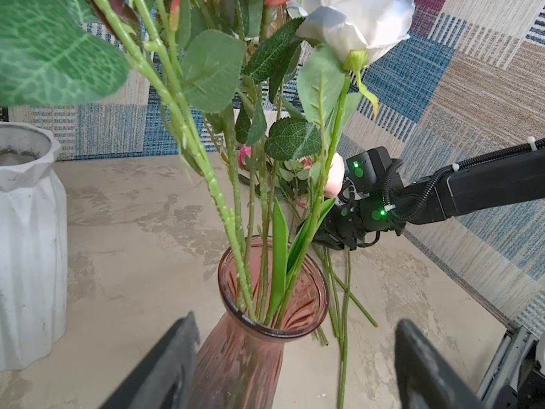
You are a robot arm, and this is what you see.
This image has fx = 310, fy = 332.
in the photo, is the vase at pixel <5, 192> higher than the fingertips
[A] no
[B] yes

[B] yes

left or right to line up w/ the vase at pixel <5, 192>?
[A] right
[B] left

[B] left

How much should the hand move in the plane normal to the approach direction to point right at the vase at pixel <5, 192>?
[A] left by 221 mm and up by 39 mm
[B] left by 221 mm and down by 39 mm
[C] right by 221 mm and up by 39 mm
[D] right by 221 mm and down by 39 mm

[B] left by 221 mm and down by 39 mm

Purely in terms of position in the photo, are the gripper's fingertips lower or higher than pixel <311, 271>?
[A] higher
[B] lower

[B] lower

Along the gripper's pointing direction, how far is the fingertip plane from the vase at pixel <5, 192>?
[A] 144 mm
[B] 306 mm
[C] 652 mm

[A] 144 mm

